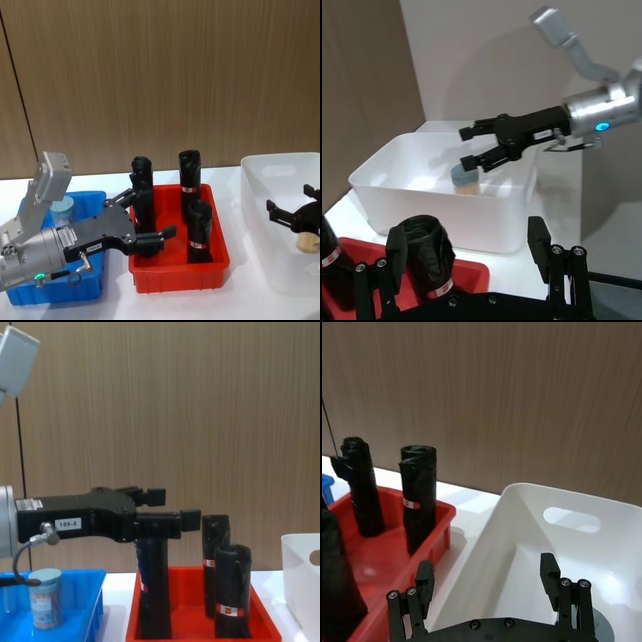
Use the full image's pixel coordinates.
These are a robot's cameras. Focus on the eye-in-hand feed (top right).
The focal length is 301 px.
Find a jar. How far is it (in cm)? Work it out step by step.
Pixel: (463, 179)
Edges: (451, 179), (479, 179)
Size in the image = 479 - 451 = 28 px
True size ≈ 4.8 cm
Depth = focal length · true size / size in the image = 301 · 4.8 / 28 = 51.6 cm
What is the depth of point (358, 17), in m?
0.707
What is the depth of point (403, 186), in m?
0.636
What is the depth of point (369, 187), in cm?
47.0
